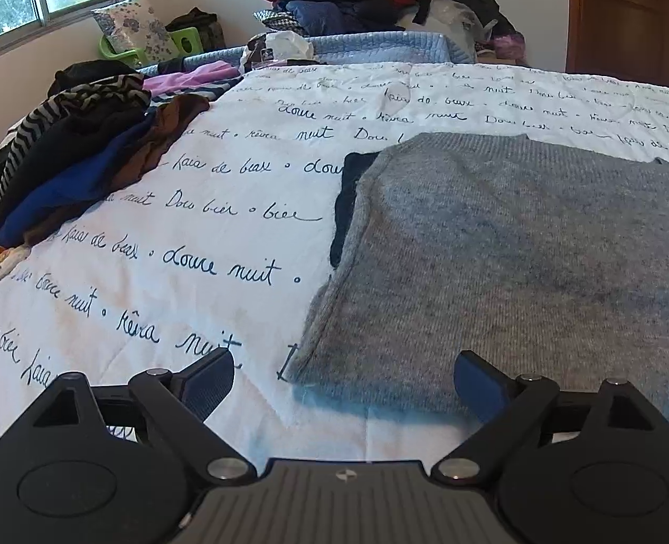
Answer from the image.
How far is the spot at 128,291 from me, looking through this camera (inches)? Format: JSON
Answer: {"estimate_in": 10.3}
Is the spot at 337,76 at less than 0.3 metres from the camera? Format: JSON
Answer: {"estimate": false}
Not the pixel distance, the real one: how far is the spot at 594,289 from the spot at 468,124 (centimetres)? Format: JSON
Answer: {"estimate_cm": 26.0}
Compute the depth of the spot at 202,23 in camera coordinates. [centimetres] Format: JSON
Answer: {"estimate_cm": 212.6}
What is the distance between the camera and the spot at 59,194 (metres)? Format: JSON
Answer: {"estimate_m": 0.351}
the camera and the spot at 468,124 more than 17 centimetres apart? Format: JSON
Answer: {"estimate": true}
